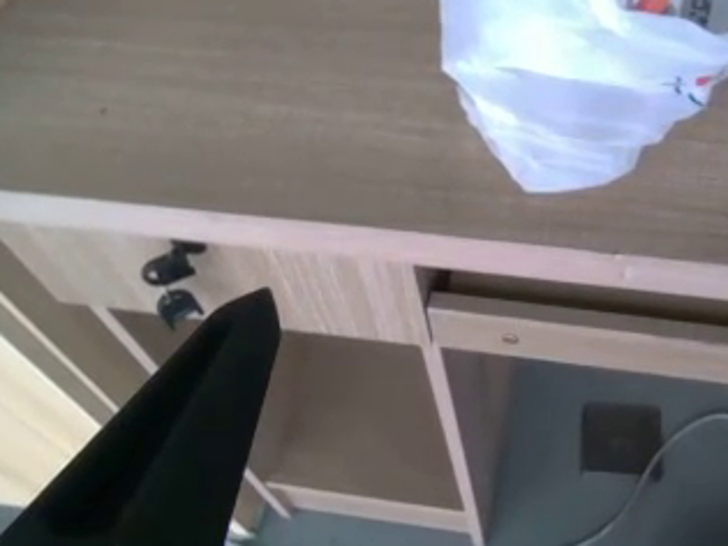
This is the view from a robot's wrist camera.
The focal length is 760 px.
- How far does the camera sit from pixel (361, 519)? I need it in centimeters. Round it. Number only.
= 105
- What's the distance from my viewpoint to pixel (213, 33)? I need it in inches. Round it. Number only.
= 21
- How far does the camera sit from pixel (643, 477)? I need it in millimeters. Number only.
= 993
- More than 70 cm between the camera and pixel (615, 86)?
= no
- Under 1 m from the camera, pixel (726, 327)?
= yes
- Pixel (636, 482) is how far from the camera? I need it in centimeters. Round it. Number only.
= 99
